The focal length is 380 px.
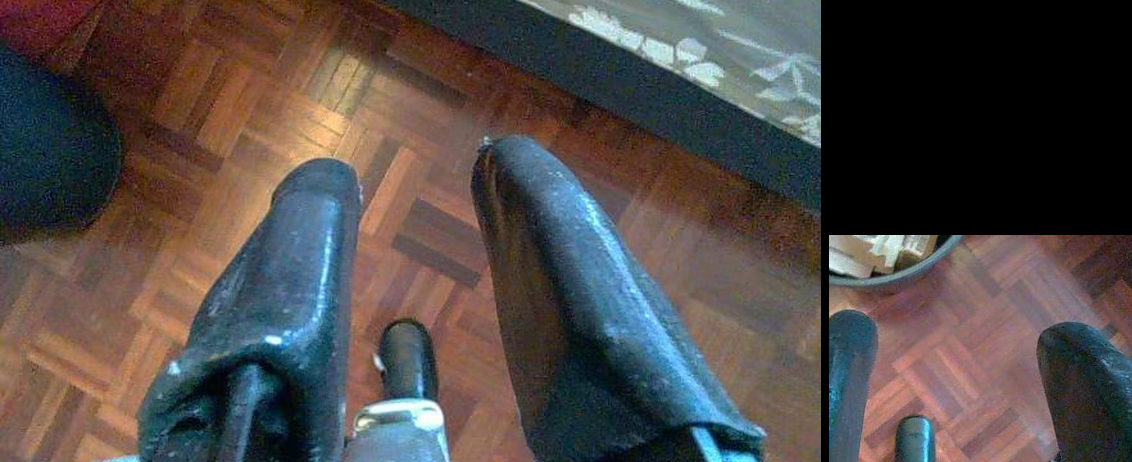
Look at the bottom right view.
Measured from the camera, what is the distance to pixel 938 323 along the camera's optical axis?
694 millimetres

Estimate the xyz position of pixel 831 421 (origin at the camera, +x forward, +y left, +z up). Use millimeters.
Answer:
(61, 25, -12)

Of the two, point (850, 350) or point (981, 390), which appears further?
point (981, 390)

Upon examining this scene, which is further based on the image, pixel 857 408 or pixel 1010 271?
pixel 1010 271

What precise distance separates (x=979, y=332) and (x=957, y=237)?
12.65 inches

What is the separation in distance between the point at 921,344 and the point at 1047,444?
11.55 inches

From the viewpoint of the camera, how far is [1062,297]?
0.732m

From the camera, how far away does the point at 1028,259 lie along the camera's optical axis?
0.722 meters

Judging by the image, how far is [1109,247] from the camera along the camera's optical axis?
2.449ft

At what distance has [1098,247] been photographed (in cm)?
74.3

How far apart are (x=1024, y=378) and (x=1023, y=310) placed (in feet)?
0.418

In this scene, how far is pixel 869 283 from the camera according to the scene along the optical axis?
15.59 inches

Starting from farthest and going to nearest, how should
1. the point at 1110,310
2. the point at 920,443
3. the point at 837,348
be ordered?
the point at 1110,310 → the point at 920,443 → the point at 837,348

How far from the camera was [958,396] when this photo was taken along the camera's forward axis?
698mm

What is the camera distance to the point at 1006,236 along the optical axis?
0.715 metres

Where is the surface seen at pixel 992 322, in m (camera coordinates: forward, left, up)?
(0.711, -0.022, 0.049)

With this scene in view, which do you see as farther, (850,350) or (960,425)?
(960,425)

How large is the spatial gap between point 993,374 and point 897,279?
35.0 centimetres

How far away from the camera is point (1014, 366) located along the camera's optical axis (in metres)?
0.714

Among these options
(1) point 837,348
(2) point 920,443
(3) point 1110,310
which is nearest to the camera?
(1) point 837,348

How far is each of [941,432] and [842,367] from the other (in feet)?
2.106

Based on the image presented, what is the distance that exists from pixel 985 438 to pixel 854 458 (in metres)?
0.638

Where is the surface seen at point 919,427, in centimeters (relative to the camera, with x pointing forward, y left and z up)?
(66.2, 10.9, -13.8)
